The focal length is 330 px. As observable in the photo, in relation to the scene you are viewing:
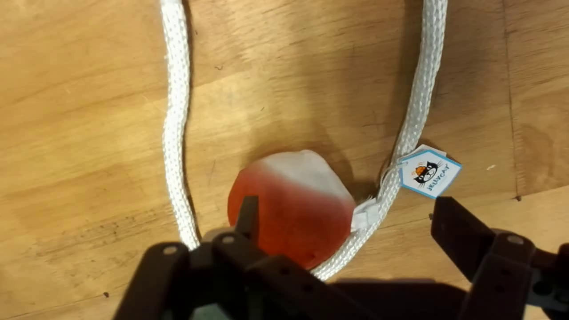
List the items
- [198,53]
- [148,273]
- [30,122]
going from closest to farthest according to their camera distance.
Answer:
[148,273] → [198,53] → [30,122]

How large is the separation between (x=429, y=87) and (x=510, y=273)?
0.487ft

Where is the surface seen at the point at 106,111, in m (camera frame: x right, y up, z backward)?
(-0.132, 0.037, -0.240)

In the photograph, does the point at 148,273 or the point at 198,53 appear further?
the point at 198,53

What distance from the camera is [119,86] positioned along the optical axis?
0.763 ft

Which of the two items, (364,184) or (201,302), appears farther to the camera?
(364,184)

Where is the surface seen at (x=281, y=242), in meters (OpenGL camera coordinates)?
(-0.003, -0.046, -0.186)

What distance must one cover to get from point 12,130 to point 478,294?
31.2cm

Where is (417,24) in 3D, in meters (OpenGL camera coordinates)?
(0.084, 0.088, -0.209)

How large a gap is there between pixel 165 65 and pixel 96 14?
0.05 metres

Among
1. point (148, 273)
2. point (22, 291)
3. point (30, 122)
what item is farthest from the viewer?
point (22, 291)

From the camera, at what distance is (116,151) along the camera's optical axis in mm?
252

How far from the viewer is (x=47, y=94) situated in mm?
238

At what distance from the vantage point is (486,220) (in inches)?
10.28

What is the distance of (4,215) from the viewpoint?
0.28 metres

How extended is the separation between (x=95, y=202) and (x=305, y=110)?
0.19 m

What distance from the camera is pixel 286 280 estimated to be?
3.43 inches

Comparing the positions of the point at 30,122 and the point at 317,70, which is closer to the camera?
the point at 317,70

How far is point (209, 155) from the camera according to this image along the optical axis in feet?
0.82

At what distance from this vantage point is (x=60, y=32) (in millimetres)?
221

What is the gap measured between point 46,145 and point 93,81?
7.0 cm

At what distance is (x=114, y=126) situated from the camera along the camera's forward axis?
245mm

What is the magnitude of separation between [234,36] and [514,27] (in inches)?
7.05
